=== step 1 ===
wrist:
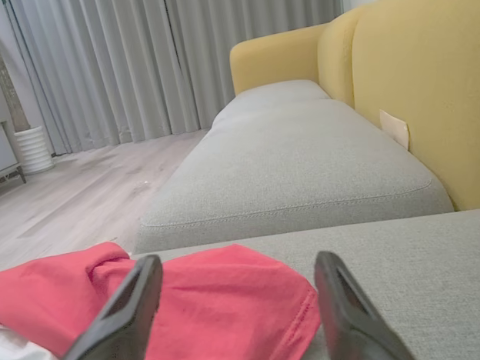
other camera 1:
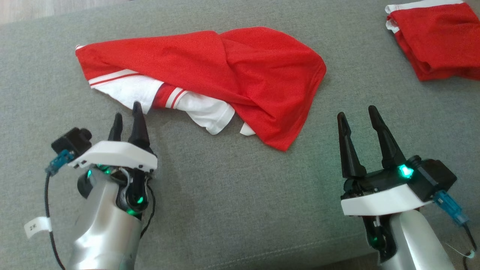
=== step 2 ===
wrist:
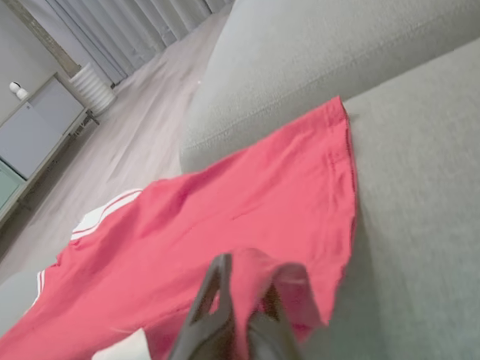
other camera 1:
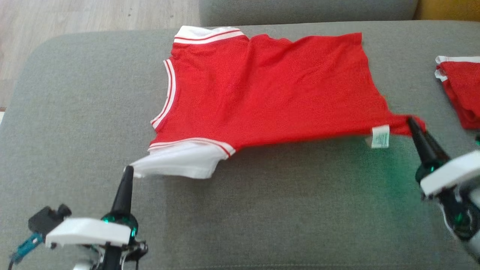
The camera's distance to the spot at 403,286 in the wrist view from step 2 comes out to 0.18 m.
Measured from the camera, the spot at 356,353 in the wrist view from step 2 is 0.17 m away.
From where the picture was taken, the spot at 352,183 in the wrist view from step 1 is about 0.63 m away.
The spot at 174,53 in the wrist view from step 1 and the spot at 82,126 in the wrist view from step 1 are 1.24 m apart.
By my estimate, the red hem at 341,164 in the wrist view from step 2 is 0.27 m from the camera.
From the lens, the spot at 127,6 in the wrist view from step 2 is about 3.77 m away.
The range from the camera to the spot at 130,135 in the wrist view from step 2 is 2.38 m.
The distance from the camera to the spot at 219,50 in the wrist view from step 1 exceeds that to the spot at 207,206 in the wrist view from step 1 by 3.09 m.
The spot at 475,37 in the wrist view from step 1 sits 0.56 m from the camera.
